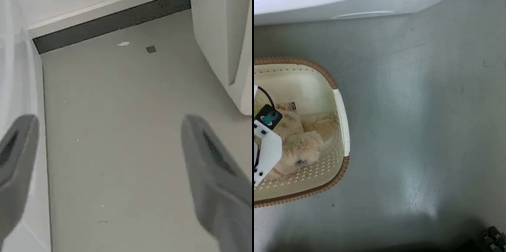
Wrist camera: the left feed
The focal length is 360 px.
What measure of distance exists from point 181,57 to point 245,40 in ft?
0.79

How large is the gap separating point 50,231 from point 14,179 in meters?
0.43

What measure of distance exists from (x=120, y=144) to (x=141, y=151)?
0.121 feet

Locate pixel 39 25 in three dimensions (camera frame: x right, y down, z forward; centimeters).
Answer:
(-18.0, -20.9, 72.3)

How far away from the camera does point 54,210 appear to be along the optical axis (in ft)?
1.66

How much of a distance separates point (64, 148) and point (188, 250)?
0.822ft

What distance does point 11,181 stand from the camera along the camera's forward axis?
0.08 metres

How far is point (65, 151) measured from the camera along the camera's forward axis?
1.890 feet

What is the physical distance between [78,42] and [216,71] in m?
0.34

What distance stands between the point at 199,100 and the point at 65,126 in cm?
22.8

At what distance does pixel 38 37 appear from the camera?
748 mm

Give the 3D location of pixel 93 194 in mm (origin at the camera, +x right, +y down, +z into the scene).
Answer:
(-47, 98, 514)

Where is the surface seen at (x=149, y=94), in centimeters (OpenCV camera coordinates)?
(4.0, -5.5, 62.2)

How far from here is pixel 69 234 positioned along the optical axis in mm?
481

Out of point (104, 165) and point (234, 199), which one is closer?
point (234, 199)

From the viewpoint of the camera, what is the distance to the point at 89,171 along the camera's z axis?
1.773 feet

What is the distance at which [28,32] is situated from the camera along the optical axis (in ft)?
2.31

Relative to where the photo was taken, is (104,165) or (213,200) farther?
(104,165)

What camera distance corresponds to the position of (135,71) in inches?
26.34

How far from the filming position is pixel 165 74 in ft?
2.12
